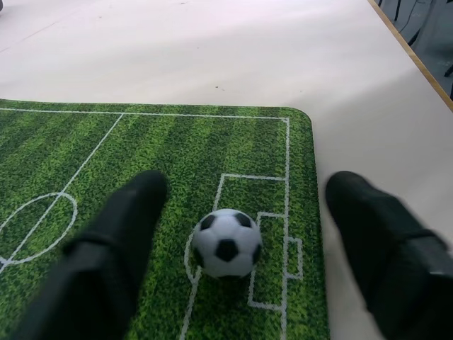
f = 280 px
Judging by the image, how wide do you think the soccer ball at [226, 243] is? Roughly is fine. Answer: I'd say 25 millimetres.
